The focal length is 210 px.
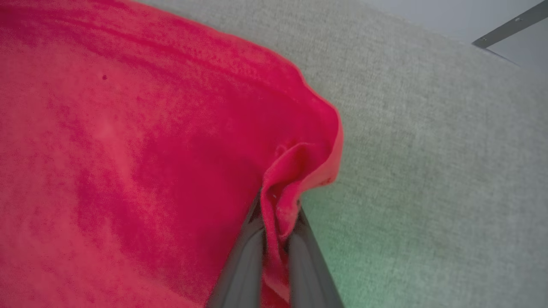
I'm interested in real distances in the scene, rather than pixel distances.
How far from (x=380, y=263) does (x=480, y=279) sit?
0.042 metres

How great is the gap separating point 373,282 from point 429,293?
0.024m

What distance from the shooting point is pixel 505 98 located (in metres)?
0.088

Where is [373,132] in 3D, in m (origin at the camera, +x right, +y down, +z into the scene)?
(0.043, -0.016, 0.091)

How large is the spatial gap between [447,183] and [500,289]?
0.162ft

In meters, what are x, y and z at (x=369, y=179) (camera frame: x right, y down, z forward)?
(0.041, 0.004, 0.089)

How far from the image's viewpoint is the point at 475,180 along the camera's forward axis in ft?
0.283

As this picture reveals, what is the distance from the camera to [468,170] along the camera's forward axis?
0.087 meters

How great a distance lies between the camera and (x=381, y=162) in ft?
0.293

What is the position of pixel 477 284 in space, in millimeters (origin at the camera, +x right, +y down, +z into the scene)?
(84, 48, 83)

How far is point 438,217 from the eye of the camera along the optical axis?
8.6 cm

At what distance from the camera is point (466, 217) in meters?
0.085

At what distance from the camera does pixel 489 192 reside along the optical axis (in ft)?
0.280

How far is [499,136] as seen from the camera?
8.6 centimetres

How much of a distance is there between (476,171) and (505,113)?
0.030 metres

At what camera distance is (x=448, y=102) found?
92mm

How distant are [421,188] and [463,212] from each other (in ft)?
0.067
